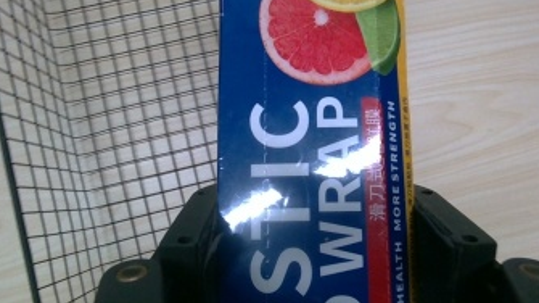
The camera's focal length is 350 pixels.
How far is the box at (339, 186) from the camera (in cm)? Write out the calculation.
Physical size ≈ 4.1 cm
Edge pixels: (218, 186), (411, 186)
Size in pixels = 411 - 218 = 193 px
Distance from the camera = focal length × physical size / size in pixels = 350 × 4.1 / 193 = 7.4 cm
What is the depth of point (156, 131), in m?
0.251
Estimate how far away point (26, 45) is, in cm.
24.1
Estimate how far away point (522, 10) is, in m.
0.269
